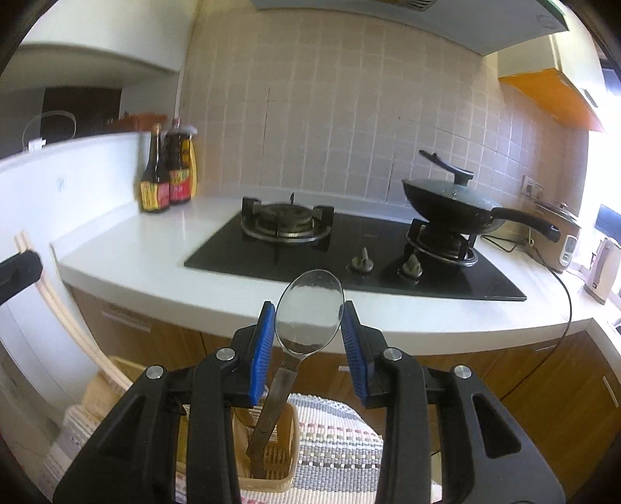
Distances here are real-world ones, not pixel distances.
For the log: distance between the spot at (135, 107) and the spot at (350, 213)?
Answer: Approximately 97.9 cm.
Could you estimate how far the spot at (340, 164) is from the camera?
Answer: 77.0 cm.
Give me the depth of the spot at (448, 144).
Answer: It's 70.2 cm away.
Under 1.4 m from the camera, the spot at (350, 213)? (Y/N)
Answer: Y
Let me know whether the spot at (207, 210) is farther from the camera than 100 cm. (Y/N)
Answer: N
